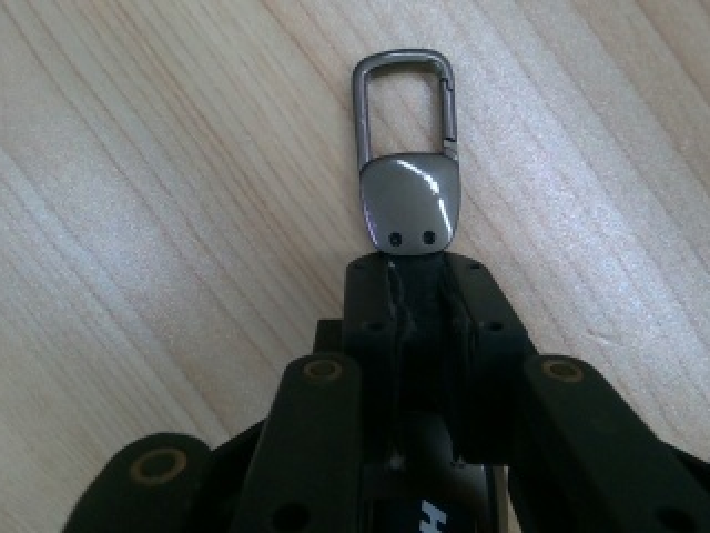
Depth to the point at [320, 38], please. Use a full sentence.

The depth at the point at [320, 38] is 105 millimeters.

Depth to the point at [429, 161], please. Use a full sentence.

The depth at the point at [429, 161] is 83 millimeters.

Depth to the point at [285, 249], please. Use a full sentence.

The depth at the point at [285, 249] is 110 millimeters.

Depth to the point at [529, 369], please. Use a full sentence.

The depth at the point at [529, 369] is 69 millimeters.

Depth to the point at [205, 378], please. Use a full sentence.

The depth at the point at [205, 378] is 115 millimeters.

